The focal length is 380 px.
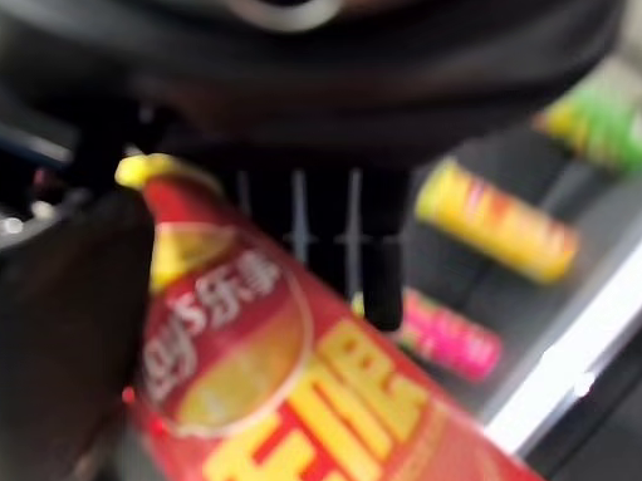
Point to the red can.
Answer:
[312, 433]

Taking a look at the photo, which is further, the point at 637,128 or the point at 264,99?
the point at 637,128

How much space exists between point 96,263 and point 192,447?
0.129 ft

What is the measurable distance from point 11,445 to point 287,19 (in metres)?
0.08

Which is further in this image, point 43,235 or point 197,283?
point 197,283

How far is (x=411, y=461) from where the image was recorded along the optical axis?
0.07 meters

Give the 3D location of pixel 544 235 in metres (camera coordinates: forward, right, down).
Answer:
(0.449, 0.264, -0.006)

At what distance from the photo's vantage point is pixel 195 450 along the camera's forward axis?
0.236 feet

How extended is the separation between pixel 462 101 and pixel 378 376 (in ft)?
0.18

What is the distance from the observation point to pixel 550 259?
451mm

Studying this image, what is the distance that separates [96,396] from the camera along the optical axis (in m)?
0.07

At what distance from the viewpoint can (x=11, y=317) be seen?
0.175 ft

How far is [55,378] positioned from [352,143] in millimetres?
65

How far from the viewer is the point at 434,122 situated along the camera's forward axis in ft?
0.22

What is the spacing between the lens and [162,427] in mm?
74

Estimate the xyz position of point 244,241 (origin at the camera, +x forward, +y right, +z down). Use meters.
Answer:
(0.085, -0.017, 0.000)

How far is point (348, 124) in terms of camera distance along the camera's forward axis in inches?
2.56

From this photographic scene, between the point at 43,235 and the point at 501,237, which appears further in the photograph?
the point at 501,237
